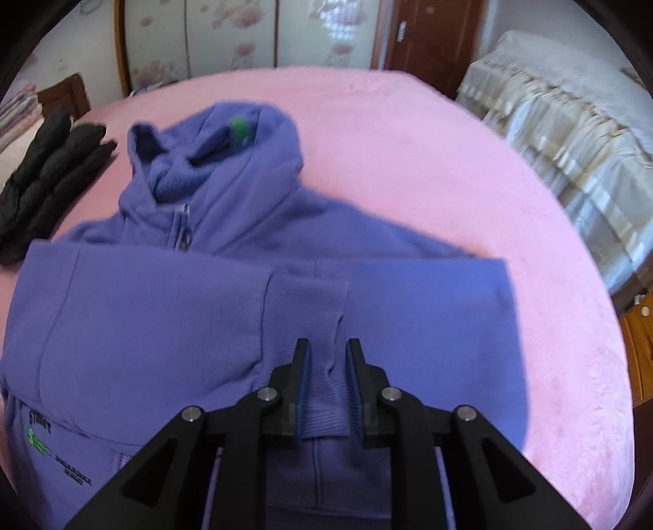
Camera-to-hoodie at (x=142, y=327) range? In millimeters, please. Number only.
128

Camera-to-spot at (x=356, y=292) range? In millimeters, please. Number only.
155

Camera-to-spot at (x=382, y=255) range? In millimeters, please. Number only.
178

Camera-to-spot at (x=539, y=235) range? In millimeters, please. Number only.
240

Camera-to-spot at (x=412, y=379) range? In millimeters, please. Number only.
126

Camera-to-spot at (x=175, y=400) range? In millimeters, please. Number only.
112

